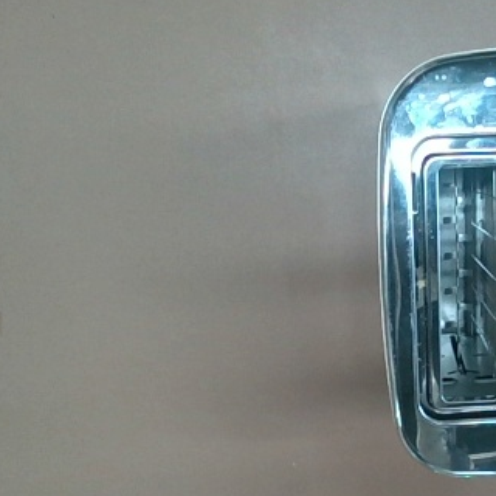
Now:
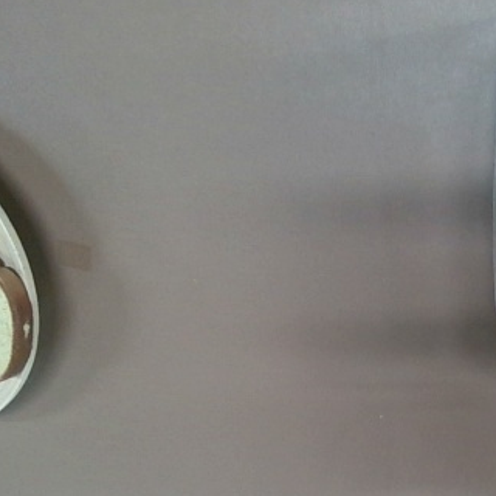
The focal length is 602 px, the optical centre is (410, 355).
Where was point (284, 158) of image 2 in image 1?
[192, 226]
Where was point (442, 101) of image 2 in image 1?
[335, 174]
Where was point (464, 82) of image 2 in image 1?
[353, 157]
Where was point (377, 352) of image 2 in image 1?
[287, 403]
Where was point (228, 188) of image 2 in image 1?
[139, 254]
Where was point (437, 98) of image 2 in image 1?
[330, 171]
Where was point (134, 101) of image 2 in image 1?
[46, 176]
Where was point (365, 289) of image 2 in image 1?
[272, 343]
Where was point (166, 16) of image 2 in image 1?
[78, 100]
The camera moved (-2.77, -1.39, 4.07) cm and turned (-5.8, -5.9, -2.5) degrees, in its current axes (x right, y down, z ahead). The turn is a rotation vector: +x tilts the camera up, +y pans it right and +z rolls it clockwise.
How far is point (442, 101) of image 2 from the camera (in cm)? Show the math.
Match in image 1: (335, 174)
Lens distortion: small
Without the rotation = (335, 174) rotated by (5.8, 5.9, 2.5) degrees = (405, 105)
Parallax in x = 405 - 442 = -37 px
Pixels from centre = 405 - 410 = -5 px
Depth = (focal length * move right - pixels from centre * move ahead) / parallax = (602 * (-2.77) - (-5) * 4.07) / (-37) = (-1667.54 - (-20.35)) / (-37) = -1647.19 / (-37) = 44.5 cm
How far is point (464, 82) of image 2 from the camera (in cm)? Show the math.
Match in image 1: (353, 157)
Lens distortion: small
Without the rotation = (353, 157) rotated by (5.8, 5.9, 2.5) degrees = (425, 87)
Parallax in x = 425 - 464 = -39 px
Pixels from centre = 425 - 410 = 15 px
Depth = (focal length * move right - pixels from centre * move ahead) / parallax = (602 * (-2.77) - 15 * 4.07) / (-39) = (-1667.54 - 61.05) / (-39) = -1728.59 / (-39) = 44.3 cm
